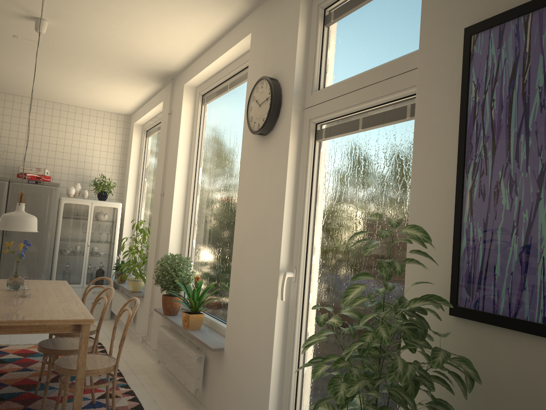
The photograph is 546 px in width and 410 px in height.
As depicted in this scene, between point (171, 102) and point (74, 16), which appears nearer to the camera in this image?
point (74, 16)

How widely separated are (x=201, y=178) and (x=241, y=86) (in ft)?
3.48

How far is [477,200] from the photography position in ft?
5.08

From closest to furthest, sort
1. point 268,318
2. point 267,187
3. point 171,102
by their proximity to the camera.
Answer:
point 268,318, point 267,187, point 171,102

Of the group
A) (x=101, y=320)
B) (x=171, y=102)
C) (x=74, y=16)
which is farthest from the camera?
(x=171, y=102)

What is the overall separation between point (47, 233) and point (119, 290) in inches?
47.7

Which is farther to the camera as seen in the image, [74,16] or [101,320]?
[74,16]

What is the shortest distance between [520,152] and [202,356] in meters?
2.68

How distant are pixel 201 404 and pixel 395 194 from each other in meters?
2.33

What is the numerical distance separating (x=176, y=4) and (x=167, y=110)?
196cm

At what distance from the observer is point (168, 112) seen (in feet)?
16.5

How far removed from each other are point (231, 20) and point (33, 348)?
145 inches

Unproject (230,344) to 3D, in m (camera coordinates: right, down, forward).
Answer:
(-0.28, 0.95, 3.15)

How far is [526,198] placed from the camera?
140 centimetres

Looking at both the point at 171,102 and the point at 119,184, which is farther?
the point at 119,184

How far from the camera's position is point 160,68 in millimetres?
4774

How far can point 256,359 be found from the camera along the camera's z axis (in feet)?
9.23

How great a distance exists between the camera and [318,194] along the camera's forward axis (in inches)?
103

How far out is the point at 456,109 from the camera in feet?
5.53

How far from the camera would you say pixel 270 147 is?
9.64 feet

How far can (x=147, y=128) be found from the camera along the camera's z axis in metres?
6.67

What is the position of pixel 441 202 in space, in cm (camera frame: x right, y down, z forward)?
(61, 0, 170)

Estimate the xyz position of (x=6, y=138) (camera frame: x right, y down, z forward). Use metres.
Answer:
(-3.52, -0.84, 6.24)
